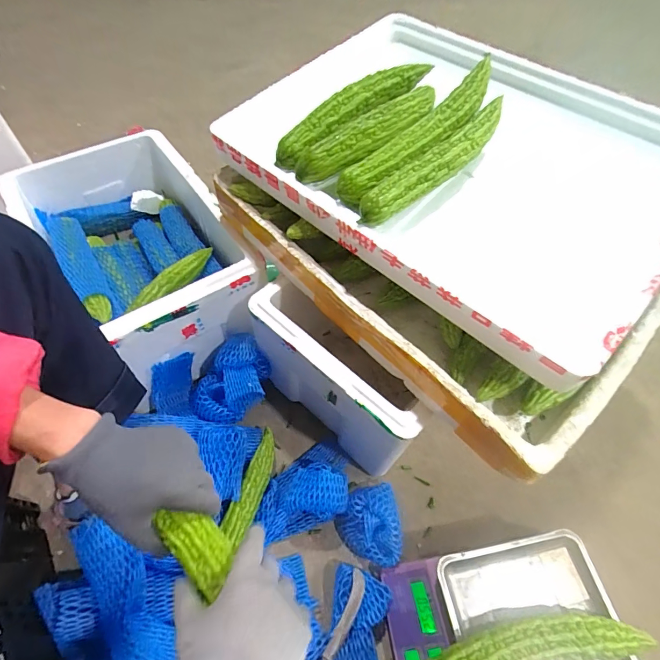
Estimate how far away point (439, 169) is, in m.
0.46
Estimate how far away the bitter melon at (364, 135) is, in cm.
50.5
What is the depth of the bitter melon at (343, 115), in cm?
53.9
